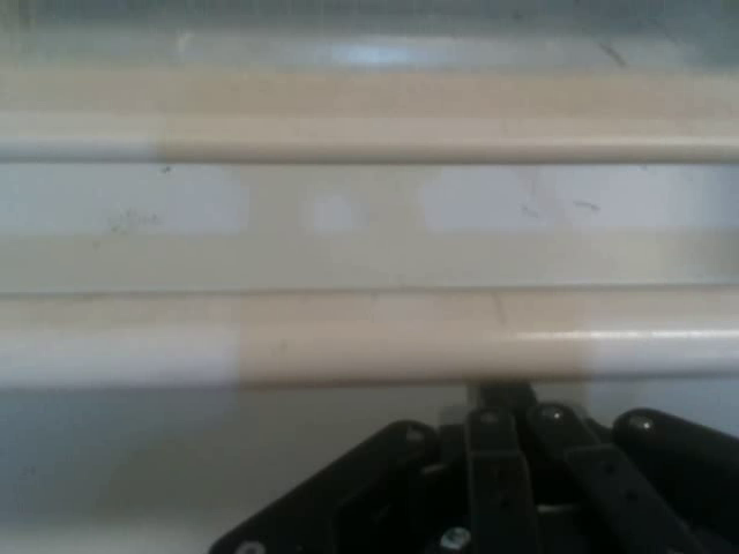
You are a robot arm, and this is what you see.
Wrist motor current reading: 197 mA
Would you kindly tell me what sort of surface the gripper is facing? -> It is facing a pale, ridged surface with horizontal bands.
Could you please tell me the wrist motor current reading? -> 197 mA
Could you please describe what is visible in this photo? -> The photo is a blurry close-up of pale cream and white horizontal bands, including two rounded, bar-like edges that run across the whole view. A black jointed gripper with visible screws reaches in from the bottom, toward the lower edge. There are a few small dark marks on the pale surface.
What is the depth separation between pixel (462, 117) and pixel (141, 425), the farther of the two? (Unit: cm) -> 12 centimeters.
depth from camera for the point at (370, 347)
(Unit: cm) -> 13 centimeters from the camera.
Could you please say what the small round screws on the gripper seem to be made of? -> Shiny metal
